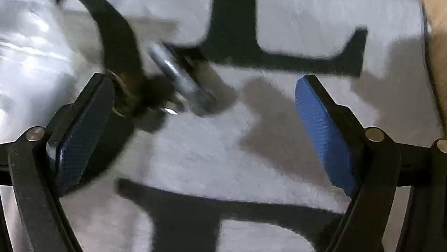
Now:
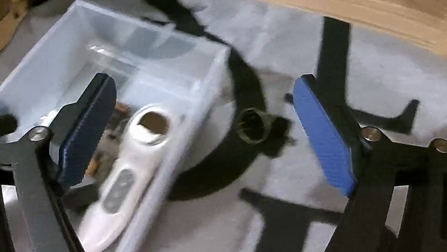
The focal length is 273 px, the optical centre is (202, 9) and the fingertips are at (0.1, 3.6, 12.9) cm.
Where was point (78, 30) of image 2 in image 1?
out of view
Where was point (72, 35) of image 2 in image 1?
out of view
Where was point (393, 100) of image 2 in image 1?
[328, 32]
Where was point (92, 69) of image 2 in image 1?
out of view
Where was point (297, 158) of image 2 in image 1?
[188, 132]
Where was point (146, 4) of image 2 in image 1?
out of view
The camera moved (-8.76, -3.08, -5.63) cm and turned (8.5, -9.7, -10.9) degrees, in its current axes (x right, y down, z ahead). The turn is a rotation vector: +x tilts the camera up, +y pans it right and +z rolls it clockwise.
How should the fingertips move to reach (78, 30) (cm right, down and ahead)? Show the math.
Match in image 1: out of view, so can't triangulate
Depth ≈ 27.0 cm
Right of the camera ≈ -13.3 cm
Down from the camera ≈ 2.3 cm
From the fingertips = (right, down, depth) − fingertips = (-13.3, 2.3, 27.0) − (0.1, 3.6, 12.9) = (-13.4, -1.3, 14.1) cm
Between the fingers? no
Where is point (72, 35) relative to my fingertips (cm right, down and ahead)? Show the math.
Match in image 1: out of view, so can't triangulate
Depth ≈ 26.2 cm
Right of the camera ≈ -13.7 cm
Down from the camera ≈ 2.8 cm
From the fingertips = (right, down, depth) − fingertips = (-13.7, 2.8, 26.2) − (0.1, 3.6, 12.9) = (-13.8, -0.8, 13.3) cm
Between the fingers? no
